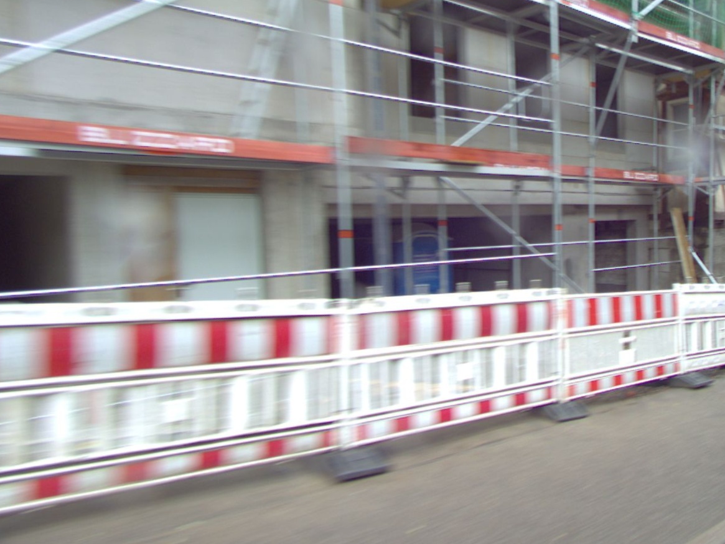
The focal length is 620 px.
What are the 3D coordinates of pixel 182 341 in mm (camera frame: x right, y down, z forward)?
(-993, 374, 3642)

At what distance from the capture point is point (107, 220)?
644 cm

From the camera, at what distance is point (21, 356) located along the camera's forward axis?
326 cm

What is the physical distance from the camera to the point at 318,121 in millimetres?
6654

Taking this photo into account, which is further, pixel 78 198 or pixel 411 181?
pixel 411 181

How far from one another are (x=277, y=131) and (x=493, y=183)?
14.7 ft

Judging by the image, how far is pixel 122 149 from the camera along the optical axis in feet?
15.9

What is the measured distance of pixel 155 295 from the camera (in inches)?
275

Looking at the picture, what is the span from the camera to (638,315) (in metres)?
5.97

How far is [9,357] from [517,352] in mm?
9094

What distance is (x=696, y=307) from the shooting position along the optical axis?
22.0 feet

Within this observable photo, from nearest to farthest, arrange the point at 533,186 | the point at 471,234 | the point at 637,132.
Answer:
1. the point at 533,186
2. the point at 637,132
3. the point at 471,234

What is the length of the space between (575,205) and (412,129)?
418 cm

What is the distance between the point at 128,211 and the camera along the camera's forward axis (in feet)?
21.9

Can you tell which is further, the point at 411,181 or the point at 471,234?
the point at 471,234

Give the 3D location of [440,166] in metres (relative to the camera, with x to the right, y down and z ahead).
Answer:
(0.83, -1.06, 6.37)

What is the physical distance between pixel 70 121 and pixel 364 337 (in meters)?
3.09

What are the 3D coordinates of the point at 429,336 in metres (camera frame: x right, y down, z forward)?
(0.51, 0.46, 4.57)

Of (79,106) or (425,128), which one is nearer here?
(79,106)

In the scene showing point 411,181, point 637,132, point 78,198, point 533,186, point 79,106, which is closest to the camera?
point 79,106

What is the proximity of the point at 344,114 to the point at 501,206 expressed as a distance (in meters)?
5.16

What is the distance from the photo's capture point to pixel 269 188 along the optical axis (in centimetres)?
734

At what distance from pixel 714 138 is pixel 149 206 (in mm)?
10436
